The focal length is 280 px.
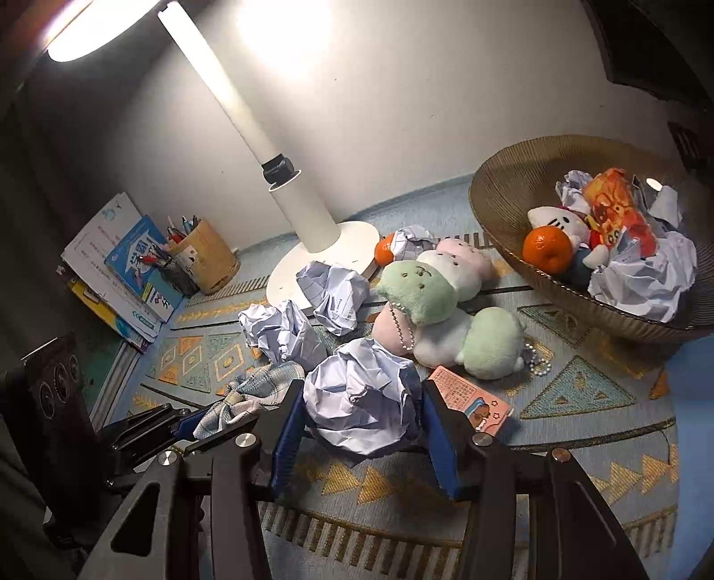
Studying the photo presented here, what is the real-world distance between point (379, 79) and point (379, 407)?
319mm

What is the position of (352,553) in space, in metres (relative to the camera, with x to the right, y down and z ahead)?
(-0.005, 0.149, 0.126)

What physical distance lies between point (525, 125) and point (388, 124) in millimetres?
163

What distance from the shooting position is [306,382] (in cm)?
10.6

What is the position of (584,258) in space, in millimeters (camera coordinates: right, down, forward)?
(162, -41, 146)

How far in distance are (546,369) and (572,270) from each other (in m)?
0.076

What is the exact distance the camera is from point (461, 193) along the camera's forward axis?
0.989 feet

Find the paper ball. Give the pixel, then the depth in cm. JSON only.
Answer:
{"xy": [362, 397], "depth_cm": 9.0}

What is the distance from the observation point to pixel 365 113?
10.15 inches

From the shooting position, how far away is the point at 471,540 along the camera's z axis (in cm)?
4.2

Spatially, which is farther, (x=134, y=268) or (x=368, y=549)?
(x=134, y=268)

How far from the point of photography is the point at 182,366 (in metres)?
0.354

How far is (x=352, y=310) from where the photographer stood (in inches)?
9.29

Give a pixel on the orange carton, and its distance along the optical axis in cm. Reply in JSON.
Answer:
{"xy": [473, 397], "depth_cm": 14.7}

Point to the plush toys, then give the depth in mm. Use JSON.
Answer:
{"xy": [437, 308], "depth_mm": 162}

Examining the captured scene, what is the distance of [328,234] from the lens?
0.330m

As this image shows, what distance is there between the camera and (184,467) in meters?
0.061

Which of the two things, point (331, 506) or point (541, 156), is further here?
point (541, 156)

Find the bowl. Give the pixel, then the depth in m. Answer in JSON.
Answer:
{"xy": [513, 213], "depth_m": 0.221}

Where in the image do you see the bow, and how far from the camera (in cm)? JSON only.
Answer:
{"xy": [255, 391], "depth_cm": 15.0}

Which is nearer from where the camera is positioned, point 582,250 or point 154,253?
point 582,250

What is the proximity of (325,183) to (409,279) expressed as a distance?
253 mm
